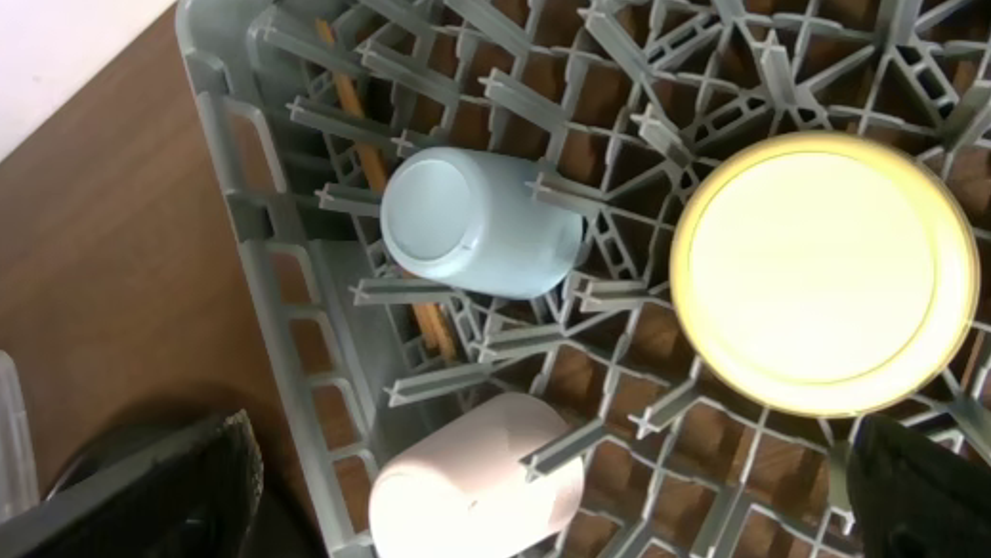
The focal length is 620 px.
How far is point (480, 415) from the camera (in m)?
0.308
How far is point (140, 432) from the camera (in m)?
0.491
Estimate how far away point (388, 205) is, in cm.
27.7
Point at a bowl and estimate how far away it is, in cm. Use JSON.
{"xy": [827, 272], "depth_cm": 21.7}
